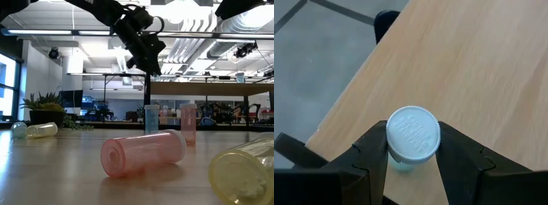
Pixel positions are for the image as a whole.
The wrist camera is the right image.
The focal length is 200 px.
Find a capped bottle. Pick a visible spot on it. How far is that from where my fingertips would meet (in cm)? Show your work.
Where the fingertips would meet: pixel (414, 131), depth ≈ 11.0 cm
Capped bottle: pixel (412, 134), depth ≈ 9.0 cm
Forward = object depth - fingertip depth = 9.0 - 11.0 = -2.0 cm
Right of the fingertips ≈ -0.3 cm
Down from the fingertips ≈ -0.2 cm
Straight-line distance = √(forward² + right² + down²) = √((-2.0)² + (-0.3)² + (-0.2)²) = 2.0 cm
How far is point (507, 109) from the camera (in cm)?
15.0
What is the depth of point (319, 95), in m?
1.229
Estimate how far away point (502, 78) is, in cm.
15.9
